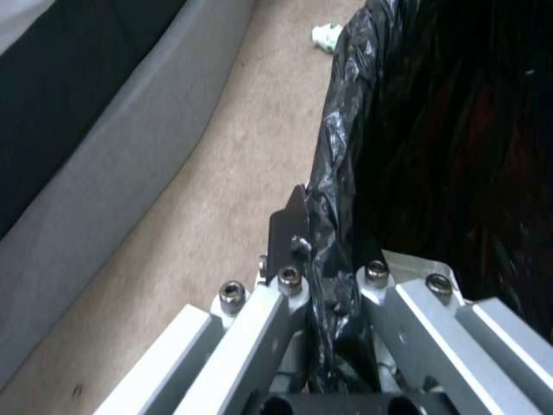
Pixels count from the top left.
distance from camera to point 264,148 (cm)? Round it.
Approx. 65 centimetres

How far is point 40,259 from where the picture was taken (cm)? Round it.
Approx. 50 centimetres

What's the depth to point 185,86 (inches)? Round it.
Approx. 25 inches

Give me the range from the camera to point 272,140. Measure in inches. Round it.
Approx. 26 inches

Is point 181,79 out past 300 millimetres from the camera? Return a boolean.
True

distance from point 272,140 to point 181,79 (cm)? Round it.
Approx. 23 centimetres

